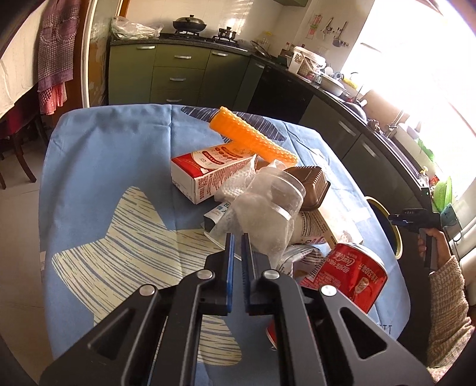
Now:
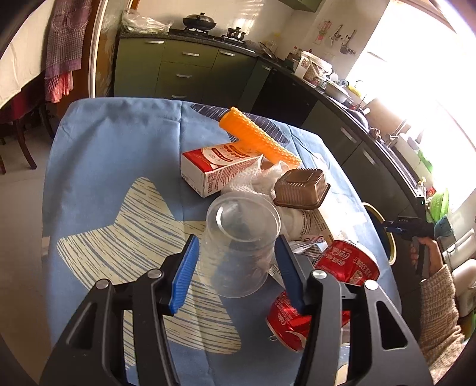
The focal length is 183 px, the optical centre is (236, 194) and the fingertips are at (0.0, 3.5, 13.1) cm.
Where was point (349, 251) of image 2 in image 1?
[353, 256]
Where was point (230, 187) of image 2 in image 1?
[222, 191]
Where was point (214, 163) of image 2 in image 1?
[204, 167]
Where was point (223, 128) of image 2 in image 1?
[214, 129]
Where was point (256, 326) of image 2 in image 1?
[257, 336]
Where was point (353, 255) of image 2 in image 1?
[358, 261]
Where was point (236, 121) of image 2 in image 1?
[227, 121]
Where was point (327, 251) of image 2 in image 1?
[330, 255]
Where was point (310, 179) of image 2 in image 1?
[308, 178]
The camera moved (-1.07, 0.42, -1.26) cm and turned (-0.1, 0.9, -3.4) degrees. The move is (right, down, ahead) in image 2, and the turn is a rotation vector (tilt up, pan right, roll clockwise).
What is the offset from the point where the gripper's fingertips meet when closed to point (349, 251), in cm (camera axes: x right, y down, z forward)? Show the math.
In image 1: (353, 256)
Lens distortion: too large to triangulate
Depth by eye ≈ 12.8 cm
Right of the camera ≈ 9.5 cm
Down from the camera ≈ 4.8 cm
From the fingertips = (right, down, depth) − fingertips = (9.5, 4.8, 12.8) − (0.0, 3.5, 13.1) = (9.5, 1.3, -0.3) cm
Between the fingers? no
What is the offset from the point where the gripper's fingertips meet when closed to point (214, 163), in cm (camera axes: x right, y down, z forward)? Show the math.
In image 1: (204, 167)
Lens distortion: small
Without the rotation = (204, 167) rotated by (0.1, -0.9, 3.4) degrees = (203, 165)
Shift in x = 203 − 214 = -11 px
Pixels from centre = 203 − 236 = -33 px
Depth = (focal length × move right − pixels from centre × move ahead) ÷ shift = (183 × (-1.07) − (-33) × (-1.26)) ÷ (-11) = (-195.81 − 41.58) ÷ (-11) = -237.39 ÷ (-11) = 21.6 cm
Right of the camera = (x − centre x) × depth ÷ focal length = (214 − 236) × 21.6 ÷ 183 = -2.6 cm
Down from the camera = (y − centre y) × depth ÷ focal length = (163 − 194) × 21.6 ÷ 183 = -3.7 cm
From the fingertips = (right, down, depth) − fingertips = (-2.6, -3.7, 21.6) − (0.0, 3.5, 13.1) = (-2.6, -7.2, 8.5) cm
Between the fingers? no
